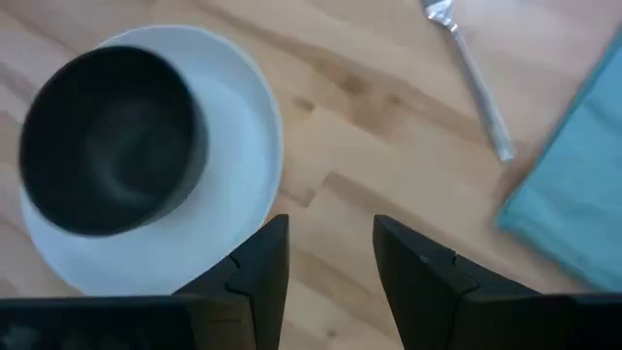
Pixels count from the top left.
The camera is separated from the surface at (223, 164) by 306 millimetres.
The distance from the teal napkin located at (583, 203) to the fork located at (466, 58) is 153 millimetres.
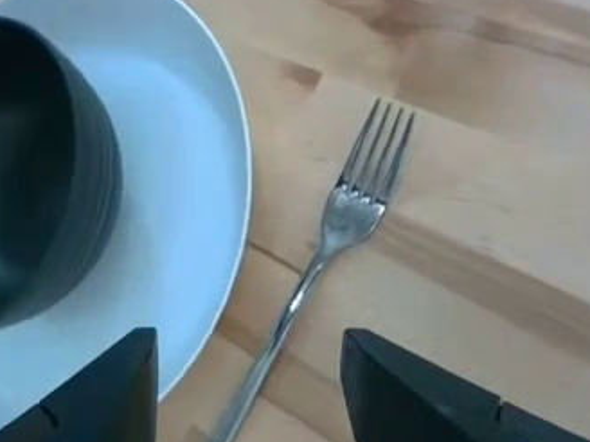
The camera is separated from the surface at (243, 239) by 260 millimetres.
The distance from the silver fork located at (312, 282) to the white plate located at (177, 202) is 83 millimetres.
